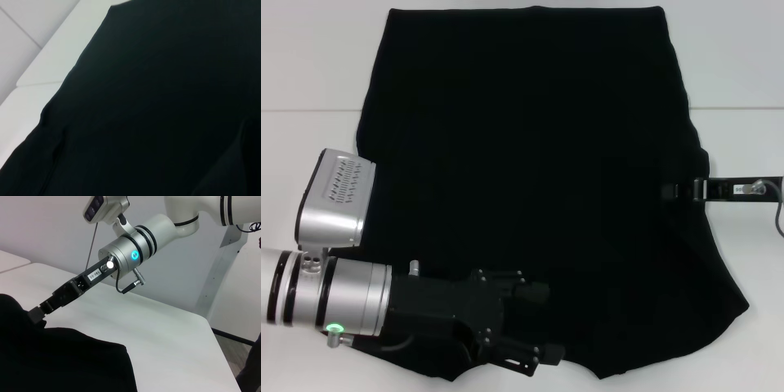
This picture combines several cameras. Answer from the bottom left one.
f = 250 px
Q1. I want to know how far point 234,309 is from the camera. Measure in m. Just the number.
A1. 2.17

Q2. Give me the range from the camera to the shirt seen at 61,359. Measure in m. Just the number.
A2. 0.37

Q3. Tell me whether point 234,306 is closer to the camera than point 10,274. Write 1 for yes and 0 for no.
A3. 0

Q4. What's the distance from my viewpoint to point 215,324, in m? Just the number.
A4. 2.23

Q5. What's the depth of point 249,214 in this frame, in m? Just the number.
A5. 0.40

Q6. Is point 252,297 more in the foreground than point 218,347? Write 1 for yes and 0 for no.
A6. 0

